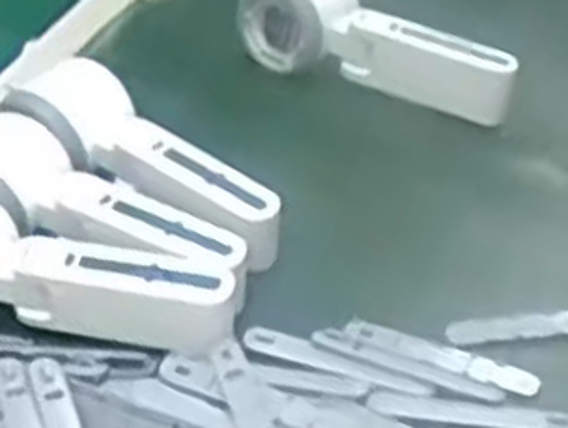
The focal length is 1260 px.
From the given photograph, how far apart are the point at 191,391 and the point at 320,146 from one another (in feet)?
0.632

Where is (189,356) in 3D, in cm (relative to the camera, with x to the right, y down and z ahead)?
(-4.2, 6.4, 57.7)

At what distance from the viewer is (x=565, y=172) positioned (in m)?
0.685

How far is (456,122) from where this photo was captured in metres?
0.719

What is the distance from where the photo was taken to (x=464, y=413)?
0.557 meters

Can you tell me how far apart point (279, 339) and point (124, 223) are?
0.093m

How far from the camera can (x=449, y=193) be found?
0.693 meters

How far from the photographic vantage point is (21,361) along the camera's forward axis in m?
0.570

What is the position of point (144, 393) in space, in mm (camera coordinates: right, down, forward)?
(-61, 80, 567)

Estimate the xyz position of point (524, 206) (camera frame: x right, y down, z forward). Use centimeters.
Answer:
(13.2, -0.4, 68.2)

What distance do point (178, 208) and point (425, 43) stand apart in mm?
188

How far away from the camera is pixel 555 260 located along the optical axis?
0.658m

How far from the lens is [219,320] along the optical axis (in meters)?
0.578

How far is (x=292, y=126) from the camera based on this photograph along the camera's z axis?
711 mm

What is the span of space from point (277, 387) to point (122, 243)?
10.5cm

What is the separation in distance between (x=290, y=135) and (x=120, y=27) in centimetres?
16.1

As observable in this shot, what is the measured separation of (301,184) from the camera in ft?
2.312

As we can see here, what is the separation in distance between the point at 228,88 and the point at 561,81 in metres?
0.202
